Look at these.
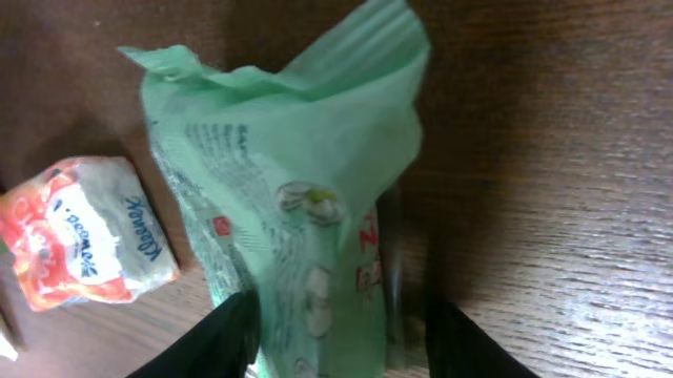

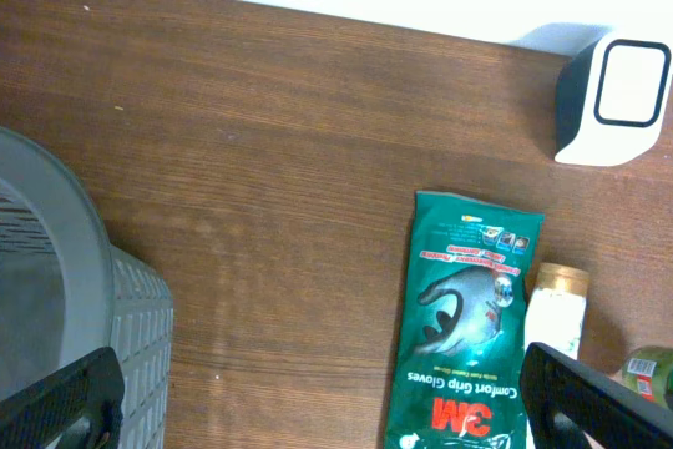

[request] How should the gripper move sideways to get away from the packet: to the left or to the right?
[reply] Left
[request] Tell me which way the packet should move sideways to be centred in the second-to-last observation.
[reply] Right
